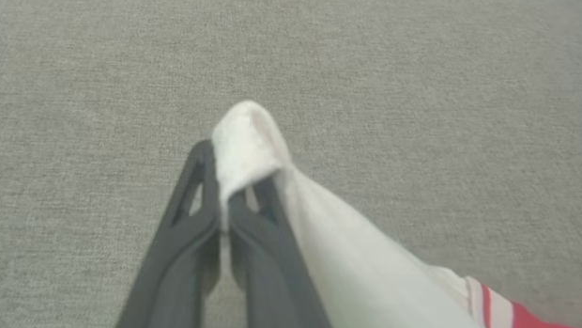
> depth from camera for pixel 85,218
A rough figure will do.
19 cm
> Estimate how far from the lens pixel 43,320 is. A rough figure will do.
16 cm
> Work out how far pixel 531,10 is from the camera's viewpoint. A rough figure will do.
37 cm
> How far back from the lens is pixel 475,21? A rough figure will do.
34 cm
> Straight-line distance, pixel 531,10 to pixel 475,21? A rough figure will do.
6 cm
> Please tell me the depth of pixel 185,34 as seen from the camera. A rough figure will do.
28 cm
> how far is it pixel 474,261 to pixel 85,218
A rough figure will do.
16 cm
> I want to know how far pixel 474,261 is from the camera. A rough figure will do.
20 cm
